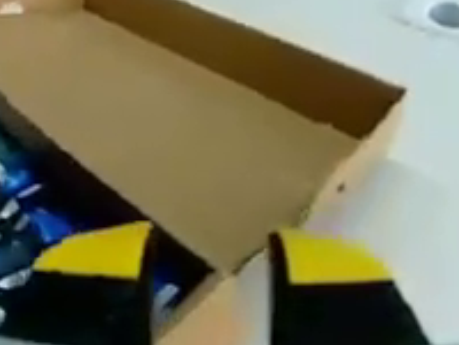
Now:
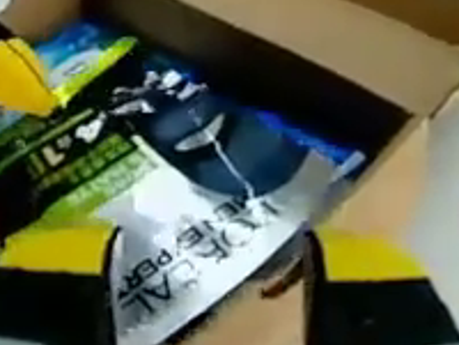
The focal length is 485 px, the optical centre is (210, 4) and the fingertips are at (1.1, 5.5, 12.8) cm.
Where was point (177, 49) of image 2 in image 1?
[22, 142]
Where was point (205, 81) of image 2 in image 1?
[39, 181]
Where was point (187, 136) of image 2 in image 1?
[11, 273]
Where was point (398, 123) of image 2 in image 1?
[201, 272]
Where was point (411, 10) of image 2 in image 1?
[279, 86]
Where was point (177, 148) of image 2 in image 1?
[0, 285]
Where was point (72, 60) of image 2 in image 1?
out of view
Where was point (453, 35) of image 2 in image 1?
[321, 113]
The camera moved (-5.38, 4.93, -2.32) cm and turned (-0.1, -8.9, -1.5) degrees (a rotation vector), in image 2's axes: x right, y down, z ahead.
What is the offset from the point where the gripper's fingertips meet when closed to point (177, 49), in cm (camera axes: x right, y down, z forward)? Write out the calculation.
Same point in image 1: (22, 142)
Lens distortion: too large to triangulate
Depth by eye ≈ 30.0 cm
Right of the camera = (x - centre x) * depth / focal length = (177 - 210) * 30.0 / 485 = -2.0 cm
Down from the camera = (y - centre y) * depth / focal length = (49 - 4) * 30.0 / 485 = 2.8 cm
From the fingertips = (right, down, depth) - fingertips = (-2.0, 2.8, 30.0) - (1.1, 5.5, 12.8) = (-3.1, -2.7, 17.2) cm
Between the fingers? no
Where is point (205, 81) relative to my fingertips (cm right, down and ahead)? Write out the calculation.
Same point in image 1: (39, 181)
Lens distortion: too large to triangulate
Depth by eye ≈ 27.3 cm
Right of the camera = (x - centre x) * depth / focal length = (205 - 210) * 27.3 / 485 = -0.3 cm
Down from the camera = (y - centre y) * depth / focal length = (81 - 4) * 27.3 / 485 = 4.3 cm
From the fingertips = (right, down, depth) - fingertips = (-0.3, 4.3, 27.3) - (1.1, 5.5, 12.8) = (-1.4, -1.2, 14.5) cm
Between the fingers? no
